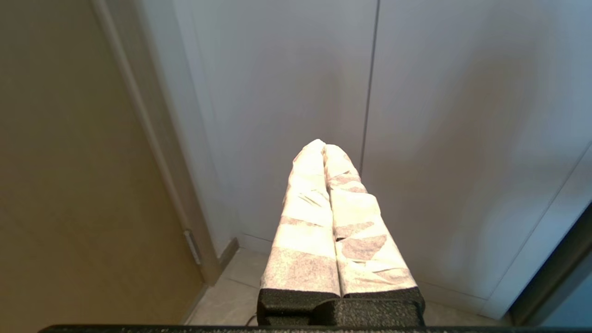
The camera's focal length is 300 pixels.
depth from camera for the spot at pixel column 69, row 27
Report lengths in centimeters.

The camera is 54.7 cm from the spot at pixel column 69, row 27.

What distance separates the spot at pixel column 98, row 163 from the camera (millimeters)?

Maybe 665 mm.

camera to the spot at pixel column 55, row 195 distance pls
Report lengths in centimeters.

Its depth is about 58.9 cm.

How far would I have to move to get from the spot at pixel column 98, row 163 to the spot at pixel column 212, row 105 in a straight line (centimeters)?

About 34.4 cm apart.

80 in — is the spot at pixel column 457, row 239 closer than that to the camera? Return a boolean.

True

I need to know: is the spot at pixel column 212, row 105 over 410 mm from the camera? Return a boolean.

True

